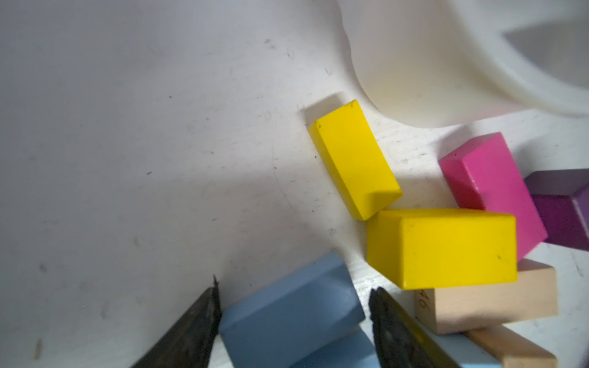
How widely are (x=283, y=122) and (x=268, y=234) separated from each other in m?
0.053

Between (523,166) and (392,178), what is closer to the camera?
(392,178)

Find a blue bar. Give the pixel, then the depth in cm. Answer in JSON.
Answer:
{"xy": [290, 312], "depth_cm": 9.0}

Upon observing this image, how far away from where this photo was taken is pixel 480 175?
0.343 ft

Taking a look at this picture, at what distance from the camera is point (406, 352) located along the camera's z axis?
68 millimetres

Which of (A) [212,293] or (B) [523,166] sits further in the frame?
(B) [523,166]

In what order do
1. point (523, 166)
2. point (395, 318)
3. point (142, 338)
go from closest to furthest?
point (395, 318) → point (142, 338) → point (523, 166)

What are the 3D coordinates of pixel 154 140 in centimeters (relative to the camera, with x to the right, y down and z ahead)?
(-6.5, -1.7, 9.6)

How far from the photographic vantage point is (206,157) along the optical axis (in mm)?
99

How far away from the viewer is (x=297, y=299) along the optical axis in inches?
3.57

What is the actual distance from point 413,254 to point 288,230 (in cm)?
5.6

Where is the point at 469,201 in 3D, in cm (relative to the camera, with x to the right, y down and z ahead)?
(9.5, 1.1, 11.1)

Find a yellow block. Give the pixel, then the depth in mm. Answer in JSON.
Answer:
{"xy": [442, 248], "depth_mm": 87}

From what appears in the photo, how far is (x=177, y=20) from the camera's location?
0.098m

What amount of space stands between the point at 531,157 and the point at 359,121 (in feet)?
0.393

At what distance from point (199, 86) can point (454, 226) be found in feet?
0.422

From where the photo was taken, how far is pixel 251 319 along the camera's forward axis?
8.8cm

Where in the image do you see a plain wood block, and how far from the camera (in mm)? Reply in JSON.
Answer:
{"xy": [490, 296], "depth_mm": 105}

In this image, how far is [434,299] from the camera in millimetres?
101

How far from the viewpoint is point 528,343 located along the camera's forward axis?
9.8 cm
